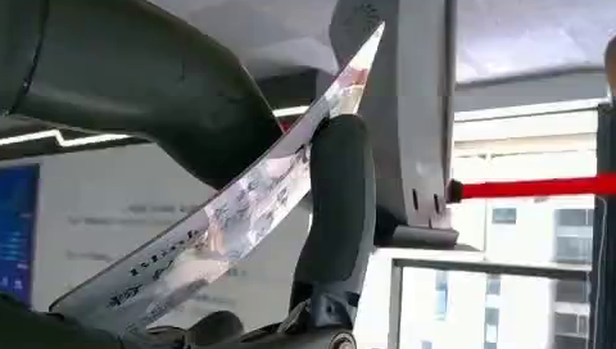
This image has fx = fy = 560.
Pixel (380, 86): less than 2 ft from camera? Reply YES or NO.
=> NO
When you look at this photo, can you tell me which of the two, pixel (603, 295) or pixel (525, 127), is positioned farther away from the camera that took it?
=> Pixel (525, 127)
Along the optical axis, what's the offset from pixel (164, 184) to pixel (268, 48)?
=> Roughly -3.1 ft
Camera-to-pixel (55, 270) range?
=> Roughly 15.1 ft
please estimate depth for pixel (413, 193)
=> Roughly 4.1 ft
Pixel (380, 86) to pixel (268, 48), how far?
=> Roughly 6.1 ft
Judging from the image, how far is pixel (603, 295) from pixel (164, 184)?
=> Roughly 9.4 ft
